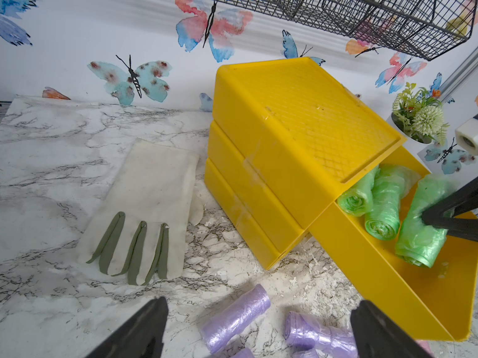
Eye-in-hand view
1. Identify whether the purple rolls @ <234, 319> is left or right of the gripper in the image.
Left.
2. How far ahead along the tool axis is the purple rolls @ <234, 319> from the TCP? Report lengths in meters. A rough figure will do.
0.12m.
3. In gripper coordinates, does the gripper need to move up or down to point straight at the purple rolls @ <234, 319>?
Down.
